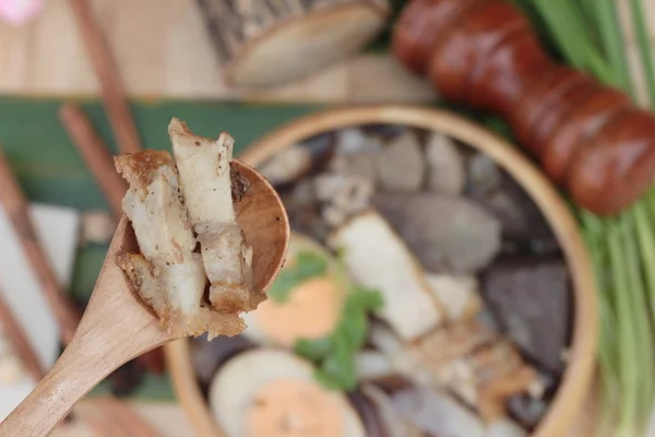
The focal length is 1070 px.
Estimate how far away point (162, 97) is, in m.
0.404
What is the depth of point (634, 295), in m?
0.372
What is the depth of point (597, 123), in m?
0.358
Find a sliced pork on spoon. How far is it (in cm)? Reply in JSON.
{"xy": [214, 216], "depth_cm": 26.4}
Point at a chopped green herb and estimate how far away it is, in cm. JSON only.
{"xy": [342, 342], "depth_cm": 36.1}
